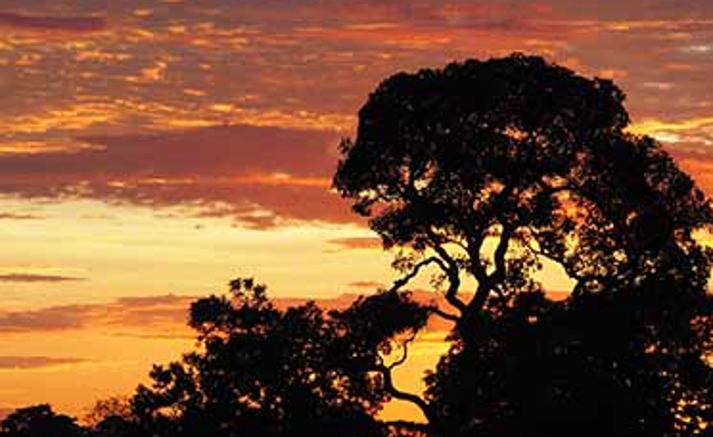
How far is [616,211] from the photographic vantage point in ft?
160

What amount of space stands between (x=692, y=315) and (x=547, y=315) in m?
4.53

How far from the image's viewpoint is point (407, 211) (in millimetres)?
48819

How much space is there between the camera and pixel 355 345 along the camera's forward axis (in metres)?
51.1

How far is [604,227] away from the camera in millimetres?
48984

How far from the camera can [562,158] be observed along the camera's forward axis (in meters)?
48.6

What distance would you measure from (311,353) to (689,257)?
11991 millimetres

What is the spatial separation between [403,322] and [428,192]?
159 inches

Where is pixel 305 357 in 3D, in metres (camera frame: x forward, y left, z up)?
(52.07, 1.58, -4.32)

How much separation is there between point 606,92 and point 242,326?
46.2 feet

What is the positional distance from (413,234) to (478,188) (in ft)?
7.78

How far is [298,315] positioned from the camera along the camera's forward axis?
52.7 metres

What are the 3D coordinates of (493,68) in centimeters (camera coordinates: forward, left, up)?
(4806, -393, 431)

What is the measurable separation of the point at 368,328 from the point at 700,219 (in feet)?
34.1

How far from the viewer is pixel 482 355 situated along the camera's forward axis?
47.9 m

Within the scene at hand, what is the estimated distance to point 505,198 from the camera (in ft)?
158

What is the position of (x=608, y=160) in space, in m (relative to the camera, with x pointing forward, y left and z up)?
(48.56, -7.33, 1.71)

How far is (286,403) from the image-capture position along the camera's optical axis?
5207cm
